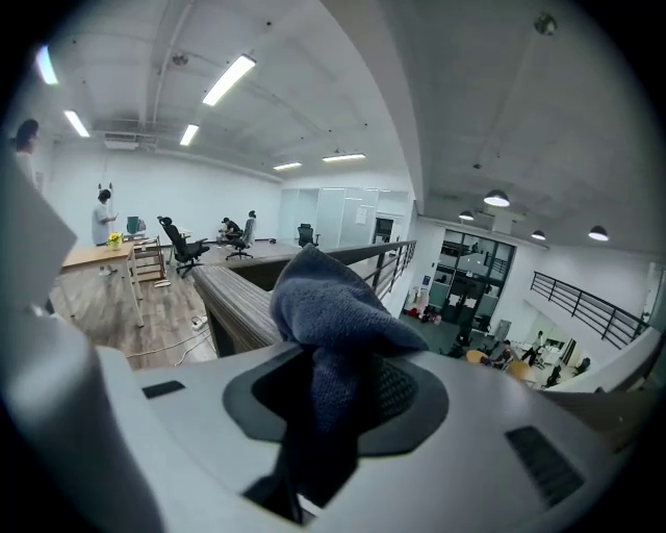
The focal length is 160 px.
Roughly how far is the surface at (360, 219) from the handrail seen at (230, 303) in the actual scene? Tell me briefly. Looks like 547 centimeters.
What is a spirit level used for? It is used to check whether a surface is perfectly horizontal or vertical.
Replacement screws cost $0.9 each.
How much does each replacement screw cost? $0.9 each
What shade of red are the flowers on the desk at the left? They're yellow, not red.
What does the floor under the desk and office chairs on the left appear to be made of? It appears to be made of wood or wood-look planks.
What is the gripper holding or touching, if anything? A dark blue cloth.
